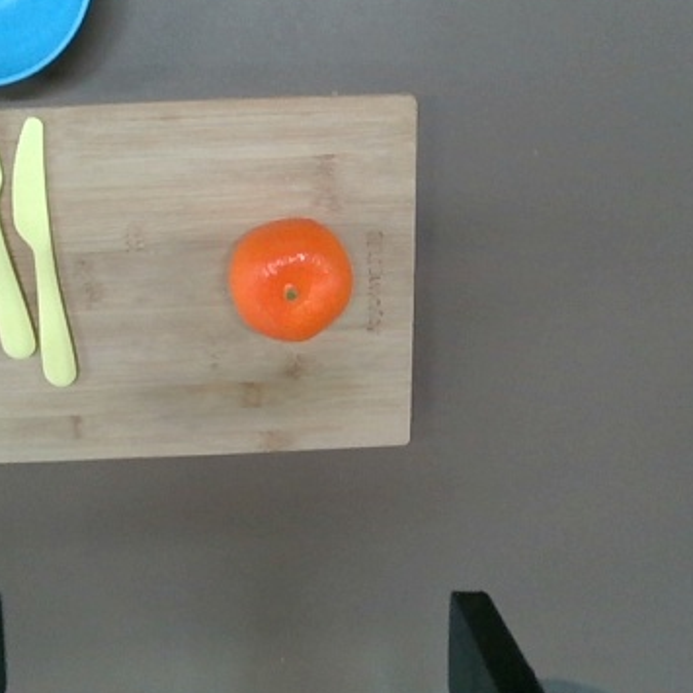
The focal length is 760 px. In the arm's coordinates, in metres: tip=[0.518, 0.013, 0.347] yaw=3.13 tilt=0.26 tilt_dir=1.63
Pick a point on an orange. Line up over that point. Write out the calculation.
Orange: at (289, 278)
Where the gripper would land: (246, 256)
Error right in the picture ~ 0.024 m
Error up in the picture ~ -0.011 m
Picture right, in the arm's axes = (cos(yaw), sin(yaw)) = (cos(3.13), sin(3.13)) = (-1.000, 0.012)
Picture up, in the arm's axes = (-sin(yaw), cos(yaw)) = (-0.012, -1.000)
Move = error right * picture right + error up * picture up = 0.024 * (-1.000, 0.012) + (-0.011) * (-0.012, -1.000) = (-0.024, 0.011) m
Target = tip + move = (0.518, 0.013) + (-0.024, 0.011) = (0.494, 0.024) m
Distance to move = sqrt((-0.024)**2 + 0.011**2) = 0.026 m
Lined up to begin with (within 0.02 m)? 0.026 >= 0.02, so no
